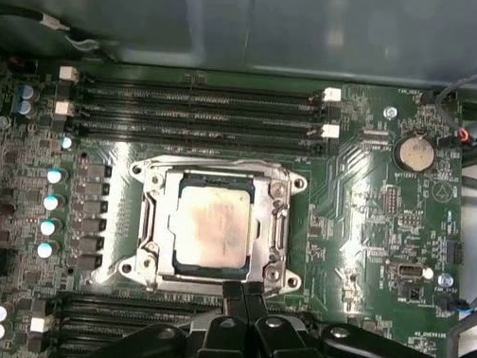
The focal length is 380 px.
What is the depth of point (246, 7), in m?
0.152
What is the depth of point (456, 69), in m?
0.195
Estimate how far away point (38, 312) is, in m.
0.192
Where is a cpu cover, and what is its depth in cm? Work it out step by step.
Pixel: (157, 219)
Edge pixels: (202, 293), (211, 158)
Size in the image = √((211 − 202)² + (293 − 158)²) = 135 px
Physical size ≈ 7.6 cm
Depth = focal length × physical size ÷ size in the image = 380 × 7.6 ÷ 135 = 21.4 cm
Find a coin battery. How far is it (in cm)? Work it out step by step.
Pixel: (412, 151)
Edge pixels: (394, 147), (435, 157)
Size in the image = √((435 − 394)² + (157 − 147)²) = 42 px
Physical size ≈ 2.3 cm
Depth = focal length × physical size ÷ size in the image = 380 × 2.3 ÷ 42 = 20.8 cm
